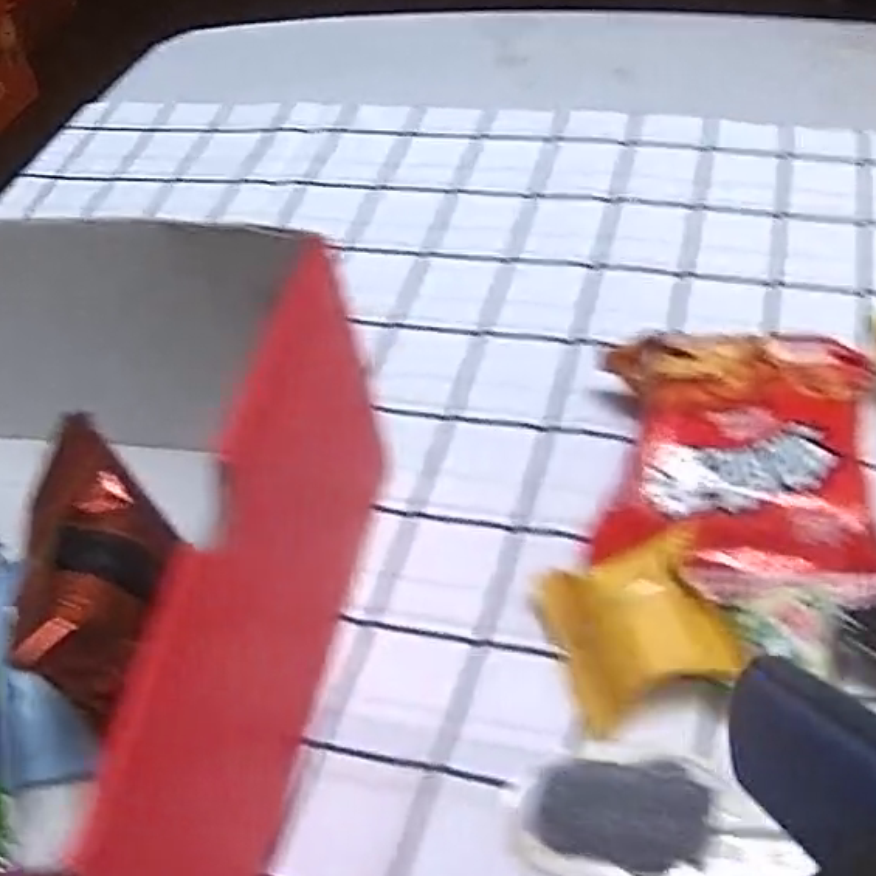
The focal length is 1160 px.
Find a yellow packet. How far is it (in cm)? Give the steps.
Pixel: (636, 638)
Edges: (563, 662), (714, 601)
Size in the image = √((714 - 563)² + (662 - 601)²) = 163 px
Real size ≈ 5.1 cm
Depth = focal length · real size / size in the image = 1160 · 5.1 / 163 = 36.3 cm
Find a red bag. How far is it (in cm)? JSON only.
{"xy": [752, 467], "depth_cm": 36.6}
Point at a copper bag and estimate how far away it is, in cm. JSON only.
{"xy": [86, 568], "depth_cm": 31.6}
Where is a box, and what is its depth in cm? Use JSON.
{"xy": [241, 583], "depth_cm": 30.5}
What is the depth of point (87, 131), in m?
0.659
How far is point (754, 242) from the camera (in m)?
0.485
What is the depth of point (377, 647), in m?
0.379
